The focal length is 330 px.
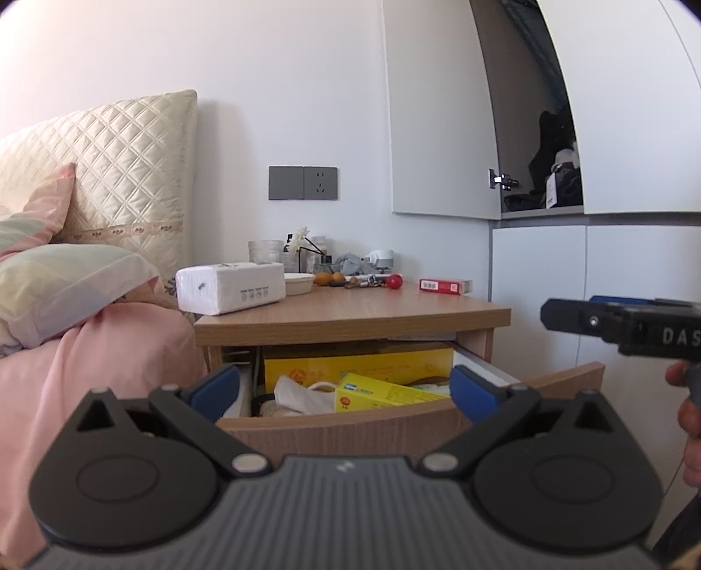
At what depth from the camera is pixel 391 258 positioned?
78.3cm

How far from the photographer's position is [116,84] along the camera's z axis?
0.589 m

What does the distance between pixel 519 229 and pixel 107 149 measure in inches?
41.14

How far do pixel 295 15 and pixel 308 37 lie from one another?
10.4 cm

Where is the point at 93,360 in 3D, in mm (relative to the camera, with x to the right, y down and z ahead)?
(-271, 73, 260)

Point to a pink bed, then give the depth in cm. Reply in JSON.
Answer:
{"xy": [88, 360], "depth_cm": 25.3}

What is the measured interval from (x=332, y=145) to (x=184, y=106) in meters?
0.387

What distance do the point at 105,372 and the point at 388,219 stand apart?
729 mm

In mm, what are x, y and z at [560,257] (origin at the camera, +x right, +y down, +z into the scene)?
(499, -81, 641)

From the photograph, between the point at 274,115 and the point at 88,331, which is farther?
the point at 274,115

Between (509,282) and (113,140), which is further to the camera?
(509,282)

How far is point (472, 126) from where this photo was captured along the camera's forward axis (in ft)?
2.700

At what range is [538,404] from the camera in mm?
80

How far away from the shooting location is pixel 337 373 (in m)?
0.408

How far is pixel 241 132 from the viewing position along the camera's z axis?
71.5 centimetres

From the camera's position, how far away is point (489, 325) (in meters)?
0.399

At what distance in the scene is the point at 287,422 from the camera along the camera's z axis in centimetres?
18.8

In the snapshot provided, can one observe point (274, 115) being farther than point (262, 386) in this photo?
Yes
